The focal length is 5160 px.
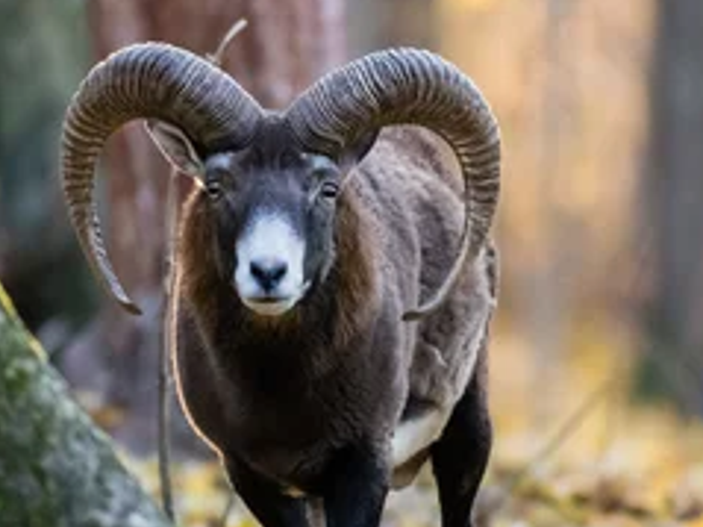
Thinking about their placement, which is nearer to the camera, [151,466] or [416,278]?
[416,278]

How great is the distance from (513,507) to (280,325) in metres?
10.7

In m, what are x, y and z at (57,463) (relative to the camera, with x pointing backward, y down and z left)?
(-12.73, 0.49, 0.73)

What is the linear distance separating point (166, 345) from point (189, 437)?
381 inches

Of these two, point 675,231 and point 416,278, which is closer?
point 416,278

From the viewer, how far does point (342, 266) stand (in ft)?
55.8

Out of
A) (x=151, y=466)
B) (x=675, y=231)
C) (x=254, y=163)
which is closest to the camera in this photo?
(x=254, y=163)

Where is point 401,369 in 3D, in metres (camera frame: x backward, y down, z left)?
(-17.30, 0.35, -0.17)

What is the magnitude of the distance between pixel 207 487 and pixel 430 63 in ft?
29.6

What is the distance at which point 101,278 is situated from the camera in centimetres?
1679

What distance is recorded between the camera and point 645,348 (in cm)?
5130

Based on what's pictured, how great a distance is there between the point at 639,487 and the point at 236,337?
14209mm

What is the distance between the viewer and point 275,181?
16594 mm

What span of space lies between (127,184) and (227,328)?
10.4m

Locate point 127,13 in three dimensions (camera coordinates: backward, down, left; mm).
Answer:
(-26892, -1302, 1164)

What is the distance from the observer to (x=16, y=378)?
12.9 meters

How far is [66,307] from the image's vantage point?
32517 millimetres

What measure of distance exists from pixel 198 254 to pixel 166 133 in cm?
44

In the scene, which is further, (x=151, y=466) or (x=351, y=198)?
(x=151, y=466)

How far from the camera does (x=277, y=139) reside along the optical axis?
1675 cm

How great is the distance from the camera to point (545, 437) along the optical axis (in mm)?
41411

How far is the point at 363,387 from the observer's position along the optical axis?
16920 millimetres

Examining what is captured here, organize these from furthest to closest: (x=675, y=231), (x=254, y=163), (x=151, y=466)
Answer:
1. (x=675, y=231)
2. (x=151, y=466)
3. (x=254, y=163)
